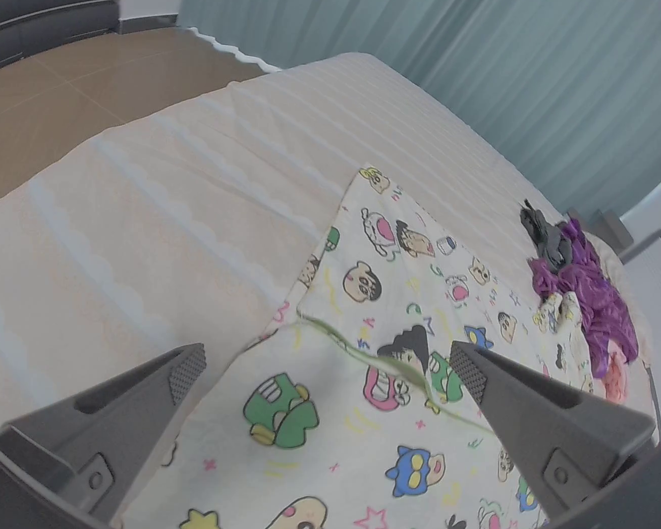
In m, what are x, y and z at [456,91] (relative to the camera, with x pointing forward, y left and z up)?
(1.110, -0.682, 0.893)

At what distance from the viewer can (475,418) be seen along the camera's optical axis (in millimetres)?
214

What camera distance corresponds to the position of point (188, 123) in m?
0.248

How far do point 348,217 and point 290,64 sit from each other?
1546mm

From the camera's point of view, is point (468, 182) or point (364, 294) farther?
point (468, 182)

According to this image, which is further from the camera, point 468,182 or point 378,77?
point 378,77

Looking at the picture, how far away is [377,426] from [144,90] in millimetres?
1314

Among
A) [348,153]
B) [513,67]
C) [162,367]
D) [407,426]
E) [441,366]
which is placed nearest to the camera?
[162,367]

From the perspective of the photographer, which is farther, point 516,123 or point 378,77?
point 516,123

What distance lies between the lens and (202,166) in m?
0.228

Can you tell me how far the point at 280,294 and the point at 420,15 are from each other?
1.487m

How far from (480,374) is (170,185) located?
9.83 inches

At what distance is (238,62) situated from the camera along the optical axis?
1.271m

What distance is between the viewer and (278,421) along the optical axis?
0.497 feet

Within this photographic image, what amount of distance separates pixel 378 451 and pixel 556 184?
6.138 ft

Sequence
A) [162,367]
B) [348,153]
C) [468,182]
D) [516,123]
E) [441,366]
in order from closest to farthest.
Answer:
[162,367]
[441,366]
[348,153]
[468,182]
[516,123]

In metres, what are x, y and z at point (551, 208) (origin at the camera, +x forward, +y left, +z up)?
(1.013, -1.072, 0.229)

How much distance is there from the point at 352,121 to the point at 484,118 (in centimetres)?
120.6

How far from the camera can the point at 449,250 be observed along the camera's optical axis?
13.42 inches

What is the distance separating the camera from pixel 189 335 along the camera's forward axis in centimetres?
15.8

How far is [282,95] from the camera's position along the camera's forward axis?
372 millimetres

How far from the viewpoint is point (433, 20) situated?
0.886 meters

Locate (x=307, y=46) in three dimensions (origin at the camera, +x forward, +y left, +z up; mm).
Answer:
(1175, 131, 1238)
